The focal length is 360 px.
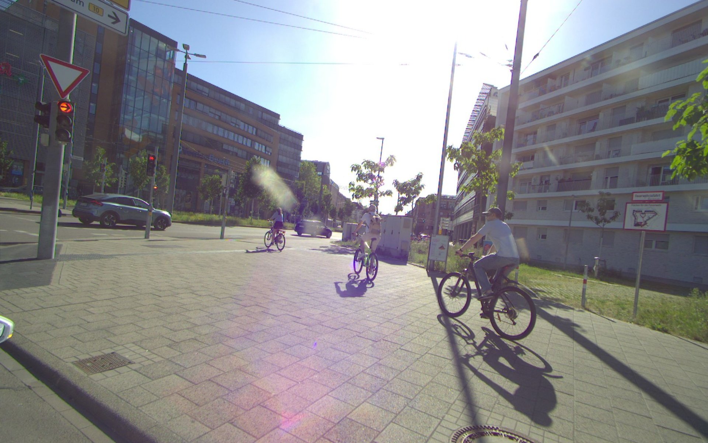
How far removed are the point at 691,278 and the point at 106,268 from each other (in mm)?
37104

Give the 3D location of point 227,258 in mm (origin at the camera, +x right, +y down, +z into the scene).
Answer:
(-3741, 753, 10641)

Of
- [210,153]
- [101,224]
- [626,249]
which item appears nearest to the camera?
[101,224]

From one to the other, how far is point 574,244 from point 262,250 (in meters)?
35.1

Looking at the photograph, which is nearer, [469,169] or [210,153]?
[469,169]

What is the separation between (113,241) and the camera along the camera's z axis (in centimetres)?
1232

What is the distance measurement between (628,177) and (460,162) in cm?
2622

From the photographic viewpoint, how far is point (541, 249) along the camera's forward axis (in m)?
41.1

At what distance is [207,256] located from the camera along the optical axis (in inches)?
417

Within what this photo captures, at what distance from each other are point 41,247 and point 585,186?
40.6m

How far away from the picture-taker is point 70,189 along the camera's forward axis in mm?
53581

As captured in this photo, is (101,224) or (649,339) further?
(101,224)

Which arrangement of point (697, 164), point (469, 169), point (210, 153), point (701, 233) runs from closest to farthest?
point (697, 164)
point (469, 169)
point (701, 233)
point (210, 153)

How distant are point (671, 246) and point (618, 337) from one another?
31.5 metres

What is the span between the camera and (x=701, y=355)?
5.38 metres

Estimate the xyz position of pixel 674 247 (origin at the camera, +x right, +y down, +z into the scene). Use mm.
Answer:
(25520, 1277, 29085)

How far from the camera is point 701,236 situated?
27.6 meters

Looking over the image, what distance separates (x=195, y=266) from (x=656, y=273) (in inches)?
1403

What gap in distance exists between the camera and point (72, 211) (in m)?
15.8

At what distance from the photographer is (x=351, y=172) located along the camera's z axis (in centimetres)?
2391

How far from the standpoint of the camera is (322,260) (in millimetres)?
12880

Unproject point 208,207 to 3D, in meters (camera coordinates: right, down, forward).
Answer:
(-32.02, -5.03, 79.42)

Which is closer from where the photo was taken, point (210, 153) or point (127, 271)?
point (127, 271)
